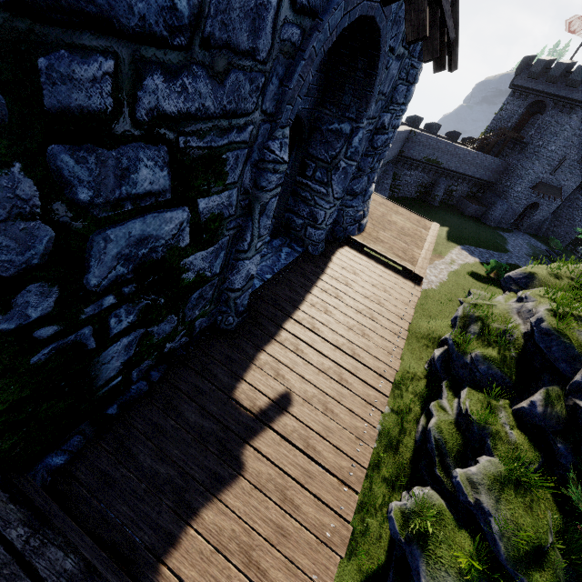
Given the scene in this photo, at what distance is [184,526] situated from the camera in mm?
2768

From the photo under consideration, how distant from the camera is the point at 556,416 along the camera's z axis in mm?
8461

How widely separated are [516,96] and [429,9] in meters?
47.4

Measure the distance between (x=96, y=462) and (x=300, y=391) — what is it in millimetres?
2484

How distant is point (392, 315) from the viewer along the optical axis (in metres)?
6.37

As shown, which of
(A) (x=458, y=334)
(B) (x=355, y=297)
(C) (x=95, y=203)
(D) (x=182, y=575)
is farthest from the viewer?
(A) (x=458, y=334)

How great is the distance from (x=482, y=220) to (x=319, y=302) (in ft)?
138

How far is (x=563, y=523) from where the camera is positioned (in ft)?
24.0

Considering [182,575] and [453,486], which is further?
[453,486]

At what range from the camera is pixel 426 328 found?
15.7 metres

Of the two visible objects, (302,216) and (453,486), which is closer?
(302,216)

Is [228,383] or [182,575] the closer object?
[182,575]

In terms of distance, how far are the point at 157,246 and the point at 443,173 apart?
40.8 metres

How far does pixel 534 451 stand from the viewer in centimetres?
820

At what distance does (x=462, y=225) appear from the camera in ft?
110

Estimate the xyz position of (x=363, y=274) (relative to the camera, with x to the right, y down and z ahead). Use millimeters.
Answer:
(1814, -422, 7301)

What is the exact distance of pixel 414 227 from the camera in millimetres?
10570

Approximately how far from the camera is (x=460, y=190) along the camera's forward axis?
3850 centimetres

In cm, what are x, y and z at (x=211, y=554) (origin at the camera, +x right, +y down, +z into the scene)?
(-73, 242, 268)

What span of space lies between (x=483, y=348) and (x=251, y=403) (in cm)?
1044

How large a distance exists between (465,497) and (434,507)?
0.82 metres

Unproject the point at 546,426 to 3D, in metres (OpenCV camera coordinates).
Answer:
(7.41, 3.95, 8.45)

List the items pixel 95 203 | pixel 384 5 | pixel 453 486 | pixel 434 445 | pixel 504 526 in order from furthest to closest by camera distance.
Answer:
pixel 434 445, pixel 453 486, pixel 504 526, pixel 384 5, pixel 95 203
